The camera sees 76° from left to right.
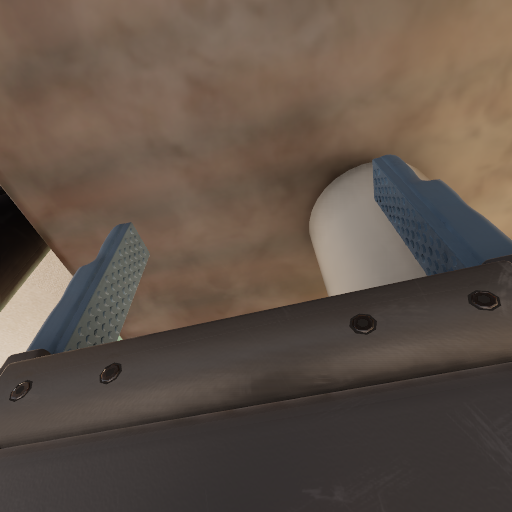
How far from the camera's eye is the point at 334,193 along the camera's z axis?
22.9cm

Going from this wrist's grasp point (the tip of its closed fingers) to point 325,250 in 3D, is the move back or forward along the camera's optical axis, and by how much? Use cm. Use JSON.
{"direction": "forward", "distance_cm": 6.1}

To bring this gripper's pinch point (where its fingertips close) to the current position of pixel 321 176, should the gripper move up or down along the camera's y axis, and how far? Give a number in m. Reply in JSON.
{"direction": "up", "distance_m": 0.037}

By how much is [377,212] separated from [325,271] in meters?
0.049

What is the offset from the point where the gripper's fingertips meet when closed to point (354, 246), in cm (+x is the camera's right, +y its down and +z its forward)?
(5.7, 1.6, 3.1)

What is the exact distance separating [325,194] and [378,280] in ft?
0.333

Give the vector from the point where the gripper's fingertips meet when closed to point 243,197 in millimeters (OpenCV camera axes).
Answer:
(-7, -23, 94)

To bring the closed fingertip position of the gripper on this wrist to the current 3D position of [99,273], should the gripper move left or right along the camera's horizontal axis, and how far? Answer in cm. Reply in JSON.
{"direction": "left", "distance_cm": 5.7}

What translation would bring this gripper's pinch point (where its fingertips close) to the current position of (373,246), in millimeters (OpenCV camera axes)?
(64, 16, 19)

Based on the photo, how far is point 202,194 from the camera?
24.3 cm

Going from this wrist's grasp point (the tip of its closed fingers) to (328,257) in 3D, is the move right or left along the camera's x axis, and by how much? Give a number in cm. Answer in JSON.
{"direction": "right", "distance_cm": 4.8}

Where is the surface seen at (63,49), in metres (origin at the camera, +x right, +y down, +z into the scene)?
(-0.110, -0.118, 0.185)

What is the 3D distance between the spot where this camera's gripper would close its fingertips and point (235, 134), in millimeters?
90

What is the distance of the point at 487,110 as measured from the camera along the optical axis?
214 millimetres

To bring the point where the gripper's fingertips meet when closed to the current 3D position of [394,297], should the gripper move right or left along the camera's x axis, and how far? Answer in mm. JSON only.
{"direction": "right", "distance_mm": 28}

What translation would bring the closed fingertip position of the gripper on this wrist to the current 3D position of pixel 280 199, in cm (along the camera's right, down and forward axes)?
(2.1, -2.2, 9.6)

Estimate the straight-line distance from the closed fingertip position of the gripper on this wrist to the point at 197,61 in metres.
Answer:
0.106

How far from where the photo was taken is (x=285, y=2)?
6.94 inches

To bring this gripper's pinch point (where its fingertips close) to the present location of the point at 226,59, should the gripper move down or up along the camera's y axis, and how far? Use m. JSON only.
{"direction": "up", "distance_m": 0.094}

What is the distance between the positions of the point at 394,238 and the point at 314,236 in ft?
0.269
